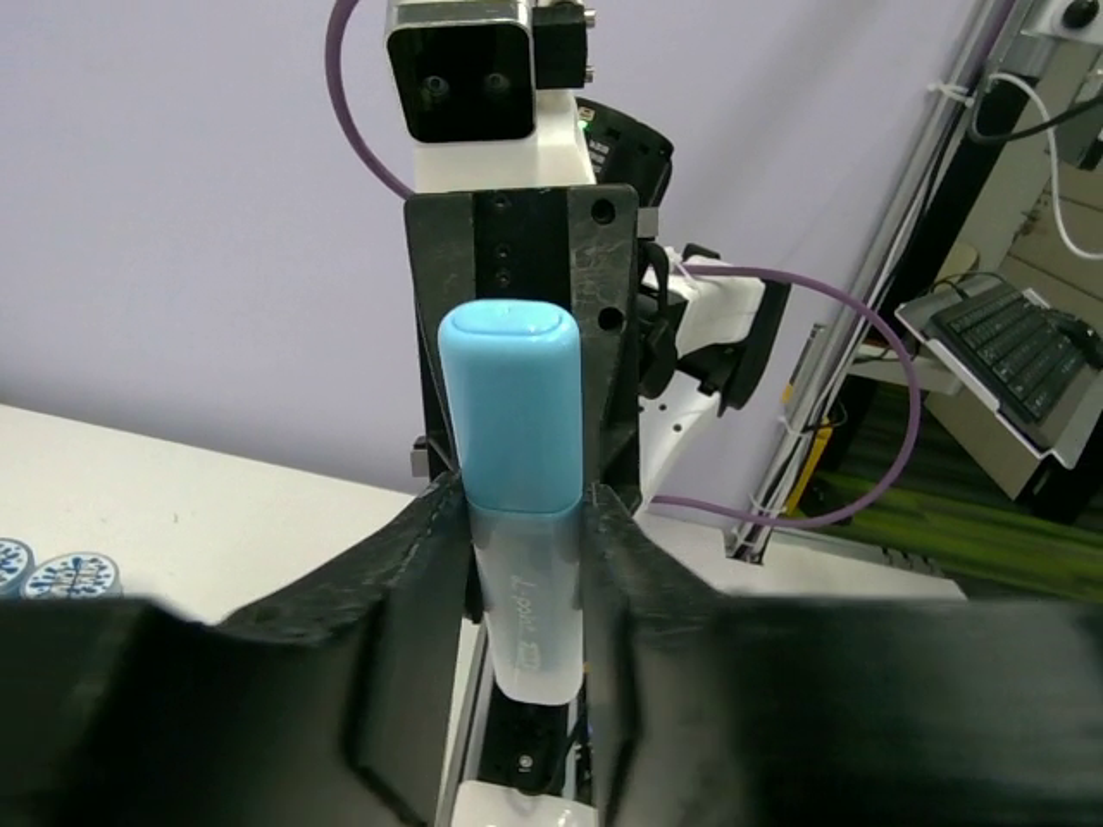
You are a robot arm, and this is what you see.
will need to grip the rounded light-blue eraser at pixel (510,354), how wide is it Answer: 0.024 metres
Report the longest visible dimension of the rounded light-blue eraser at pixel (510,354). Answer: 0.040 metres
